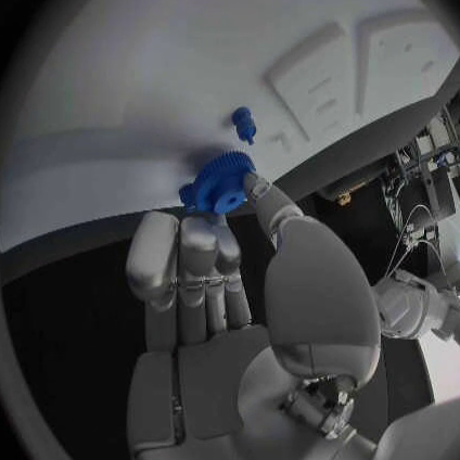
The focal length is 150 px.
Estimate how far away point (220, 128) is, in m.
0.093
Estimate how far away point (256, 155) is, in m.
0.150
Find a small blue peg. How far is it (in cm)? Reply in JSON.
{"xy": [244, 123], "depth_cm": 8.3}
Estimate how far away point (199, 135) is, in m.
0.090
